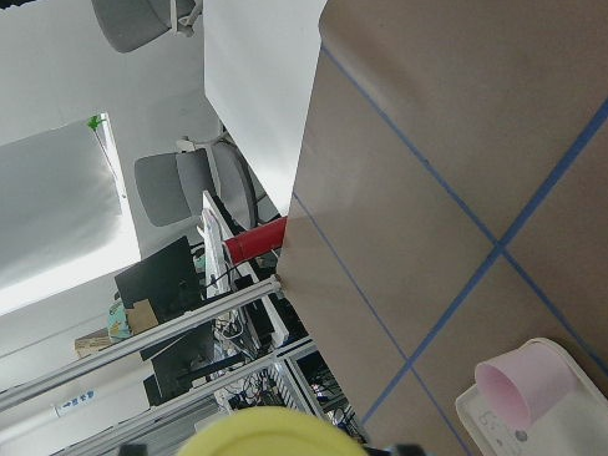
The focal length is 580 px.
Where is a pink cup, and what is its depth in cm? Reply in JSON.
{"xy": [523, 381], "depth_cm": 60.1}
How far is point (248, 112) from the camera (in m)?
1.600
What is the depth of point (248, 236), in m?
1.422
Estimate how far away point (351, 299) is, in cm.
112.5
